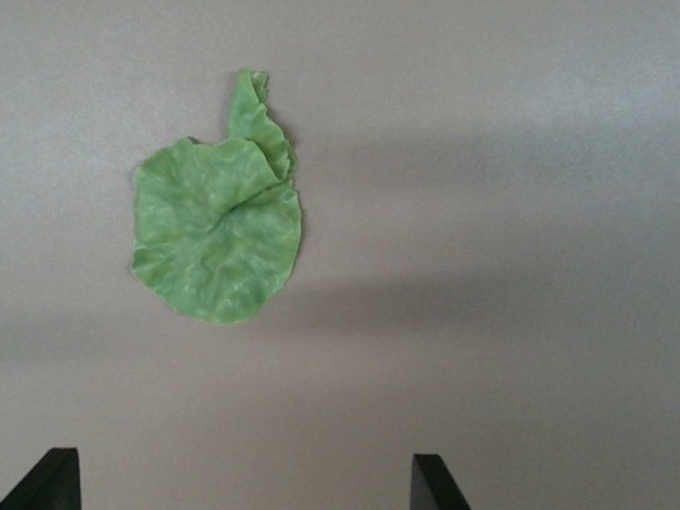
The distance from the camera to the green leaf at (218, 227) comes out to 34.2cm.
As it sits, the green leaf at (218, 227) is 2.3cm tall.
